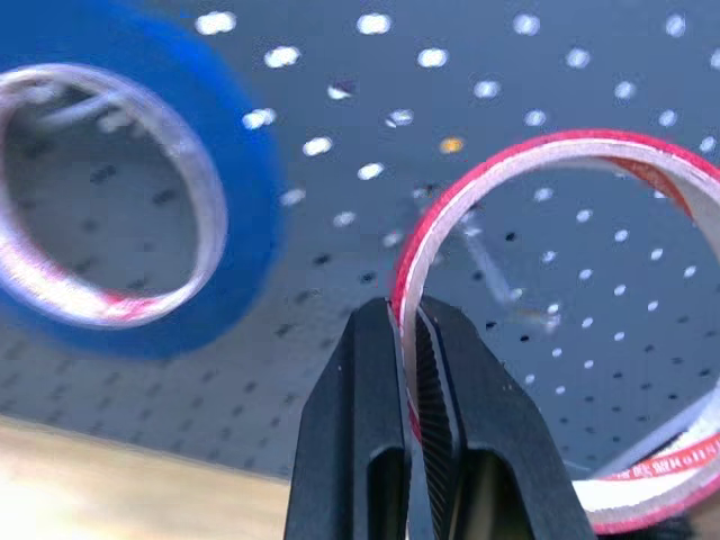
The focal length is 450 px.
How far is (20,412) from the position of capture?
24.0 centimetres

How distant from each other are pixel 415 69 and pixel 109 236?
0.12 metres

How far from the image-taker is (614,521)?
8.9cm

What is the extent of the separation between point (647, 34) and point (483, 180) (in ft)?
0.36

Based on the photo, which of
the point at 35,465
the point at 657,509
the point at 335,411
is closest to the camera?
the point at 335,411

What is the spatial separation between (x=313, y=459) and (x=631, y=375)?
0.787 ft

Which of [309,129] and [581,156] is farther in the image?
[309,129]

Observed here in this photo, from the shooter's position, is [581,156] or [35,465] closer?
[581,156]

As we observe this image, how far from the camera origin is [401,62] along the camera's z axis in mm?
141

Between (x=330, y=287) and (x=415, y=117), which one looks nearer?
(x=415, y=117)

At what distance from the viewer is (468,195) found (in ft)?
0.29

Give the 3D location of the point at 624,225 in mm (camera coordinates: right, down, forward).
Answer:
(112, -18, 183)

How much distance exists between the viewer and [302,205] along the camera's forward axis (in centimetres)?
16.2

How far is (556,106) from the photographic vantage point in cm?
15.5

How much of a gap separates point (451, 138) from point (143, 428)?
227 mm

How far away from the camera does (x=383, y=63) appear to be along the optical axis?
0.460 feet

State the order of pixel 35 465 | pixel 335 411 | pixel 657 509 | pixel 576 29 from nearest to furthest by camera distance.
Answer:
pixel 335 411 → pixel 657 509 → pixel 576 29 → pixel 35 465

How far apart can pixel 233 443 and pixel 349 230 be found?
166mm

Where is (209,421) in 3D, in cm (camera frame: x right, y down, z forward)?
(-8.2, 8.6, 24.9)

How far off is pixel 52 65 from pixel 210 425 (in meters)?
0.20

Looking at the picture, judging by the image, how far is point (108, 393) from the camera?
0.763ft

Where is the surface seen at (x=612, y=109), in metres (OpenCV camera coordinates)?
(0.093, -0.058, 0.158)

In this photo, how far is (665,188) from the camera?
3.61 inches
